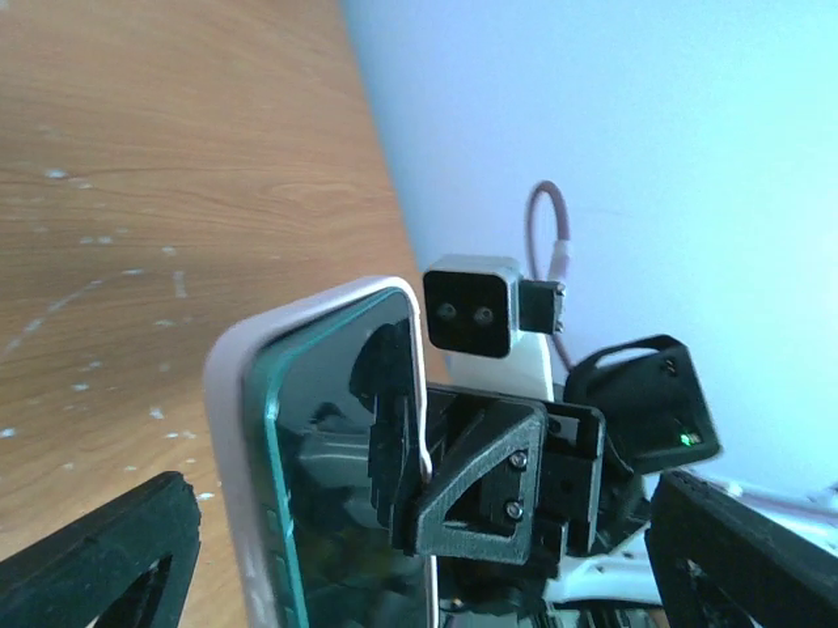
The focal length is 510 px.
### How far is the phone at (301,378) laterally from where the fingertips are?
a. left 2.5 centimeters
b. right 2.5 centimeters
a

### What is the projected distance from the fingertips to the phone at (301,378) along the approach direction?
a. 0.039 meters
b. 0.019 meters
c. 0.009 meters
b

